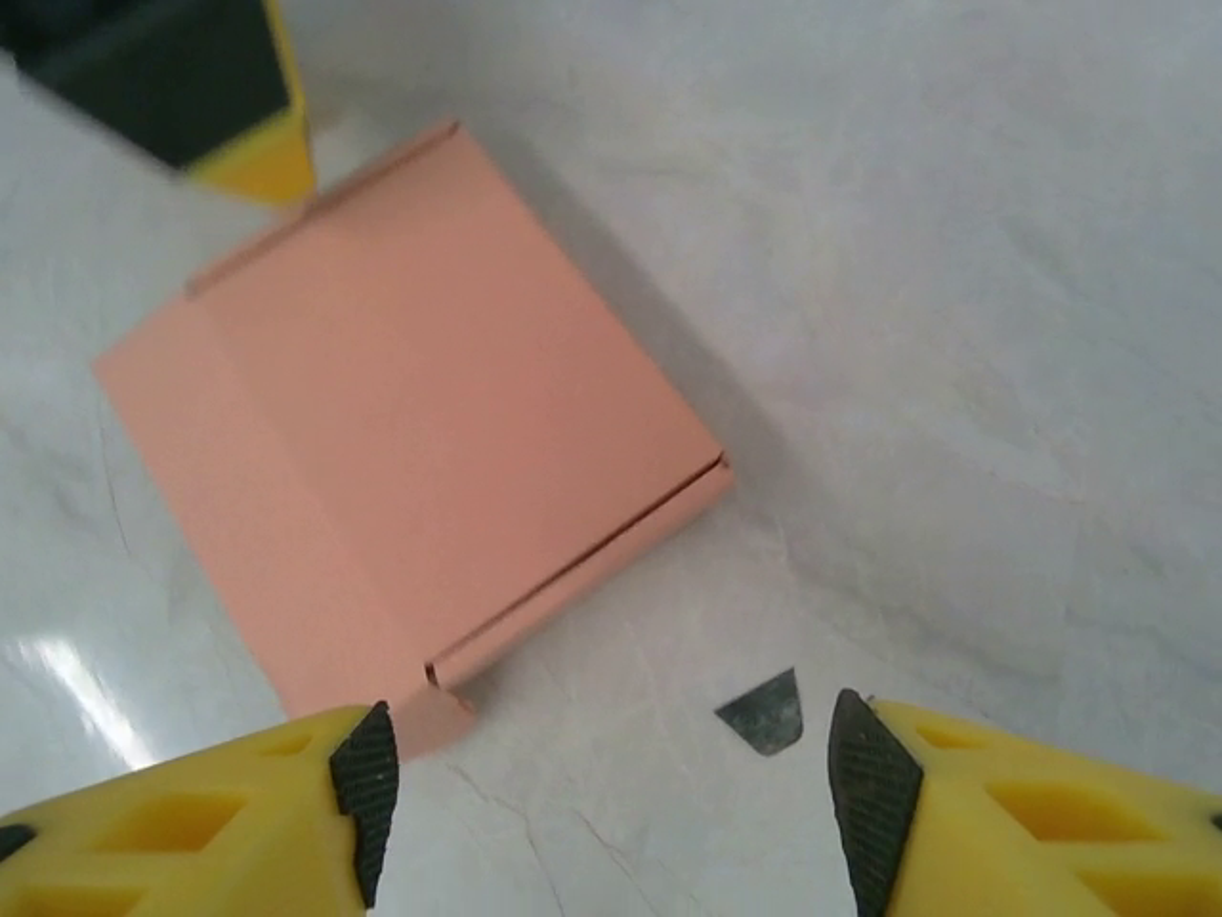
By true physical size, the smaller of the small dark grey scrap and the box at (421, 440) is the small dark grey scrap.
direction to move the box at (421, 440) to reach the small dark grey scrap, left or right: right
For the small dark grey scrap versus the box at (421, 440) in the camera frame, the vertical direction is down.
